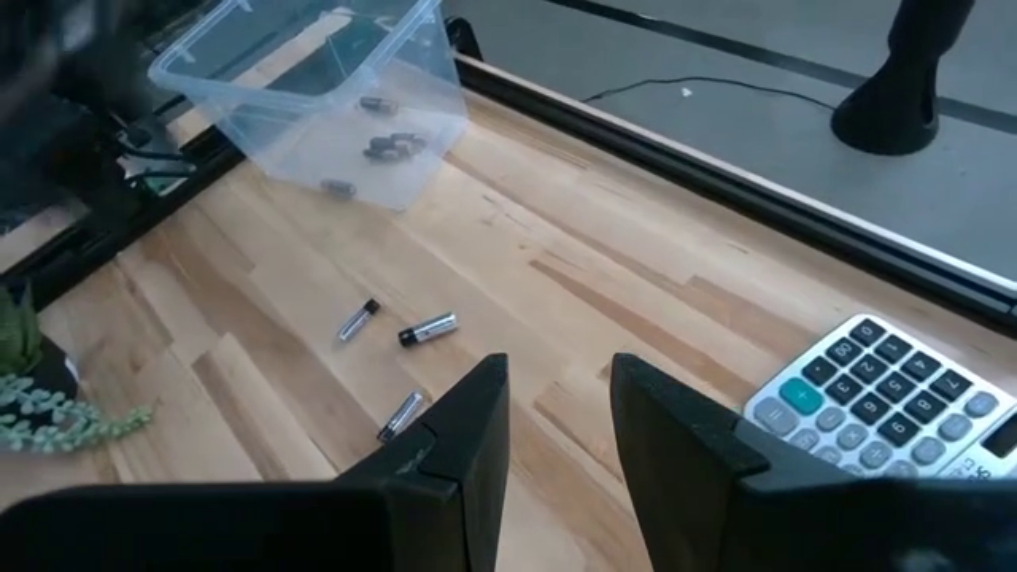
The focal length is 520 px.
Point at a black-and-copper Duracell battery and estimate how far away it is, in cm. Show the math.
Pixel: (442, 324)
Edge pixels: (398, 340), (455, 320)
Size in the image = sqrt((455 - 398)^2 + (340 - 320)^2) = 60 px
Real size ≈ 4.9 cm
Depth = focal length * real size / size in the image = 520 * 4.9 / 60 = 42.5 cm
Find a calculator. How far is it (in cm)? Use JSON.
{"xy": [874, 402], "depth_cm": 30.6}
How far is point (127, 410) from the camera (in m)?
0.453
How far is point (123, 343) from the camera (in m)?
0.500
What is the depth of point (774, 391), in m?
0.331
